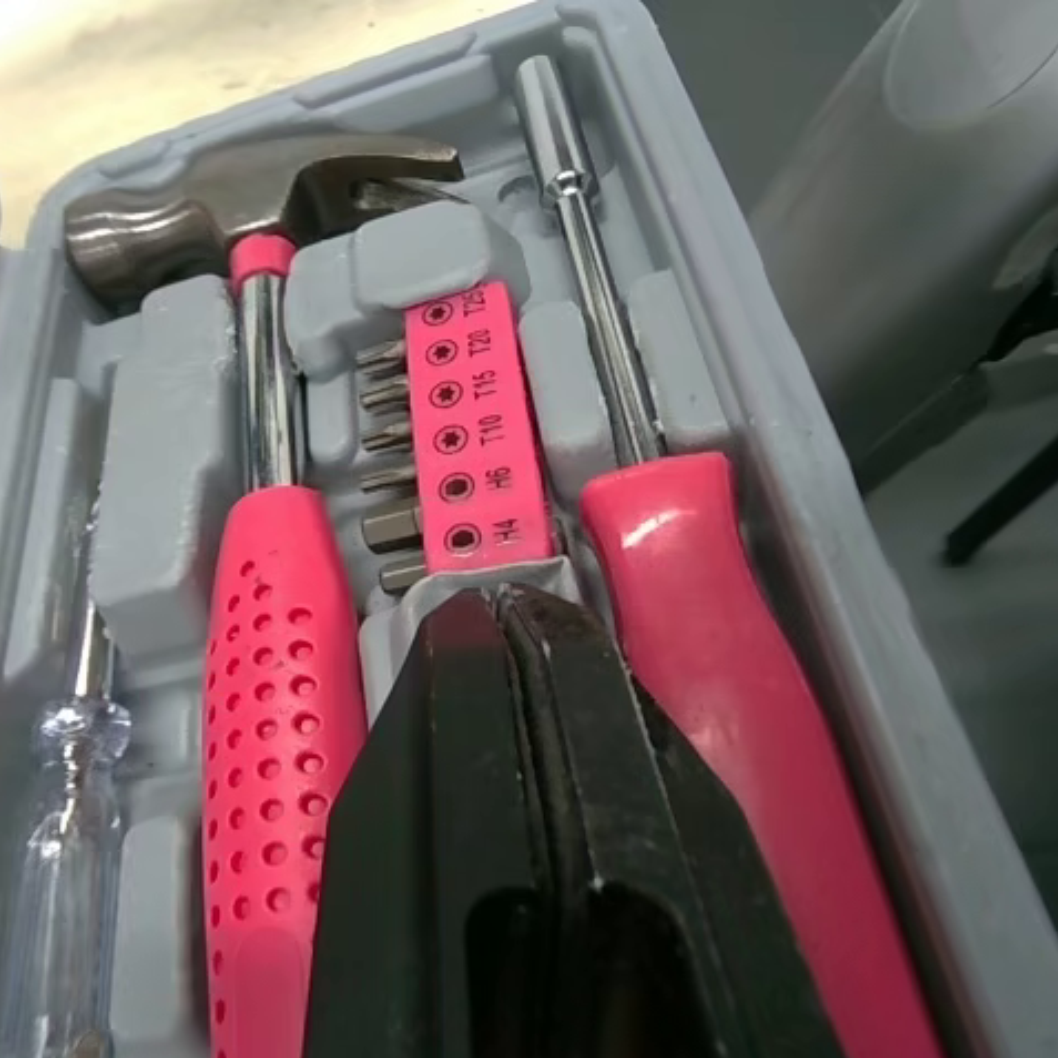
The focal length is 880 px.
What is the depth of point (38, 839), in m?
0.107
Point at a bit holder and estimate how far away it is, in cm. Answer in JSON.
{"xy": [464, 422], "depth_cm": 11.7}
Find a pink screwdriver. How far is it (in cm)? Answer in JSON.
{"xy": [730, 666], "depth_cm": 9.4}
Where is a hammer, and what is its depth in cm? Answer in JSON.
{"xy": [265, 666], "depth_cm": 10.5}
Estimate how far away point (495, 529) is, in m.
0.109
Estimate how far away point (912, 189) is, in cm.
24.5
